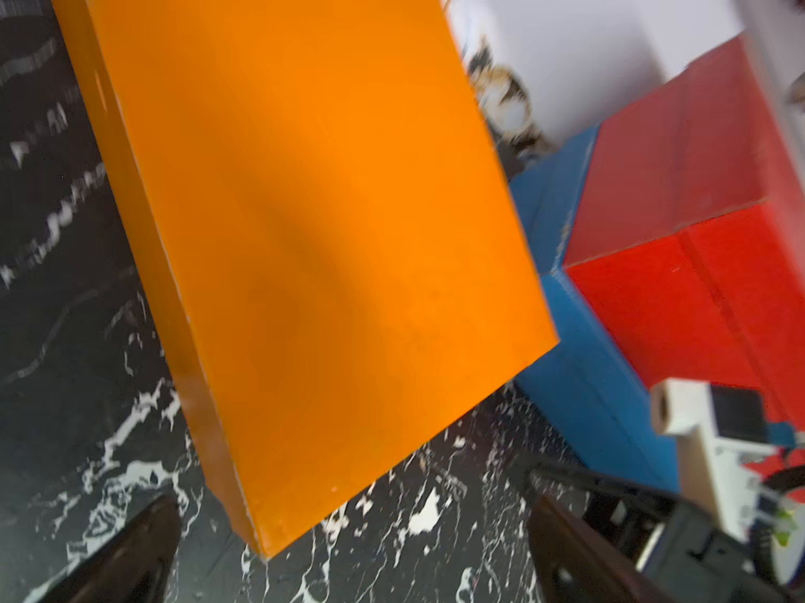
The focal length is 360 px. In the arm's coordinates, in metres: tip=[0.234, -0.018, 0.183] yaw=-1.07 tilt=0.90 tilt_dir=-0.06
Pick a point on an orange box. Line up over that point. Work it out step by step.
Orange box: pixel (341, 280)
Spot straight below the gripper: (276, 481)
Gap right in the image ~ 0.028 m
Gap up in the image ~ 0.085 m
Image right, in the arm's axes = (cos(yaw), sin(yaw)) = (cos(-1.07), sin(-1.07)) = (0.480, -0.877)
Image up, in the arm's axes = (-sin(yaw), cos(yaw)) = (0.877, 0.480)
Move = gap right * image right + gap up * image up = 0.028 * (0.480, -0.877) + 0.085 * (0.877, 0.480) = (0.088, 0.016) m
New position = tip + move = (0.234, -0.018) + (0.088, 0.016) = (0.322, -0.002) m
Distance to move = sqrt(0.088**2 + 0.016**2) = 0.089 m
Lined up to begin with (within 0.02 m)? 0.089 >= 0.02, so no
